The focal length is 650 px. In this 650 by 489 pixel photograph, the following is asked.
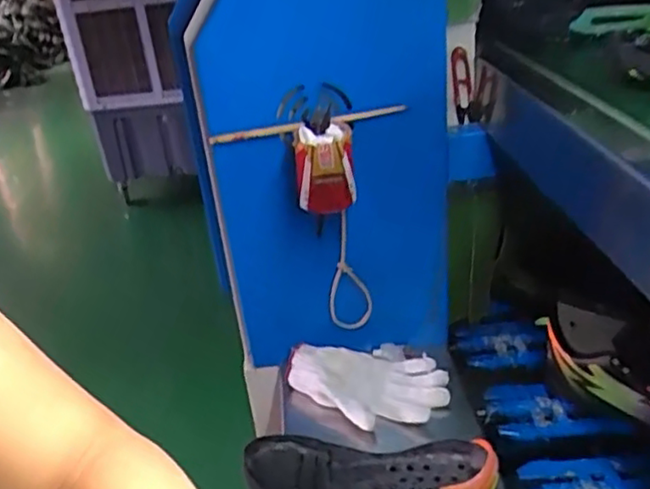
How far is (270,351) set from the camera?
0.916 m

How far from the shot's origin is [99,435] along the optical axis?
31.1cm

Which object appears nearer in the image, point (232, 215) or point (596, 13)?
point (596, 13)

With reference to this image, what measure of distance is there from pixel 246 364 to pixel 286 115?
0.360m

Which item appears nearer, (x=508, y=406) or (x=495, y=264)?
(x=508, y=406)

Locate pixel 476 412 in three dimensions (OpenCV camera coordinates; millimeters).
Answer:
(192, 213, 833)

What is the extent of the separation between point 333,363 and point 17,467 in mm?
594

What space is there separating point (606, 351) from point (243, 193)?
0.468 meters

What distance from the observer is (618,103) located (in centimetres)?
61.5

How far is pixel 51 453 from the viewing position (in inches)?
11.12

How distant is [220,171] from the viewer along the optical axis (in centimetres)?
79.3

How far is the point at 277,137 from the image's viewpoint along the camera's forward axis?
77.5cm

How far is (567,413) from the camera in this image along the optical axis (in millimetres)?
817

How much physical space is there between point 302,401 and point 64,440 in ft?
1.906

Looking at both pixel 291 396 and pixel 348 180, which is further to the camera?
pixel 291 396

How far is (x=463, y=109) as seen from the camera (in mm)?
800

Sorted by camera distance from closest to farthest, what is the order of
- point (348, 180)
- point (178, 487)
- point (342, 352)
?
point (178, 487) → point (348, 180) → point (342, 352)

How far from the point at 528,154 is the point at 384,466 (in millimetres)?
361

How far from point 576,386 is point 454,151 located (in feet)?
1.062

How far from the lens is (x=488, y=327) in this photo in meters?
0.960

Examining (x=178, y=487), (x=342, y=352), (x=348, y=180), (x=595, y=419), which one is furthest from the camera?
(x=342, y=352)

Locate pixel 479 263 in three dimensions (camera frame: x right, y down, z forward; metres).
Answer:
(0.230, 0.028, 0.981)

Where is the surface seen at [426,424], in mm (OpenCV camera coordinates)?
(120, 213, 776)
